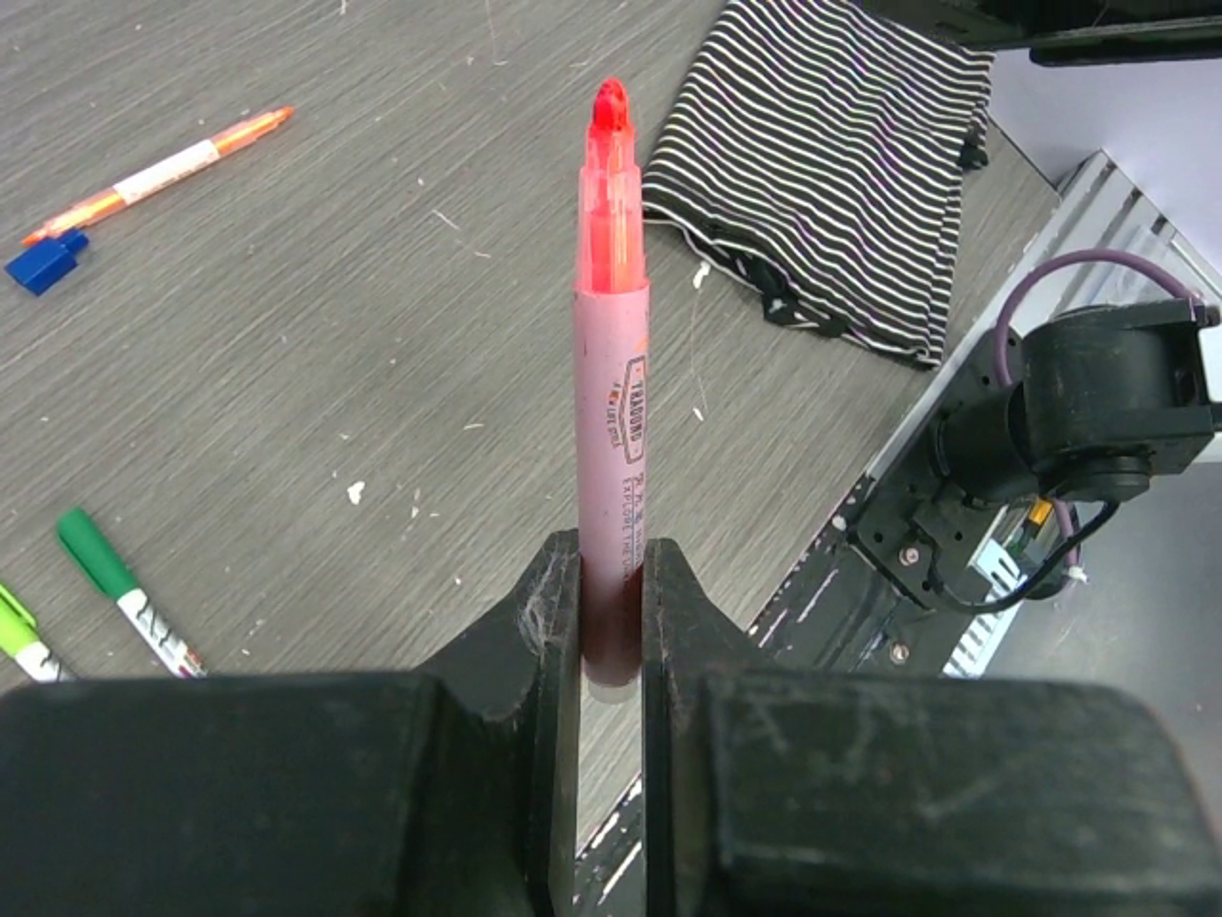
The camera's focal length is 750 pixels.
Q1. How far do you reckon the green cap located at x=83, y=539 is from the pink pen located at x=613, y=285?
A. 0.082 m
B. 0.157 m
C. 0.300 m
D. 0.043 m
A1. C.

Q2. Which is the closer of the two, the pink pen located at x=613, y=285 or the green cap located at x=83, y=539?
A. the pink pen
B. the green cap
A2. A.

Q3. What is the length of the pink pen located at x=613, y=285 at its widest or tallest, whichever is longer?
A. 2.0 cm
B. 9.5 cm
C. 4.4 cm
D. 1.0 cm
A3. B.

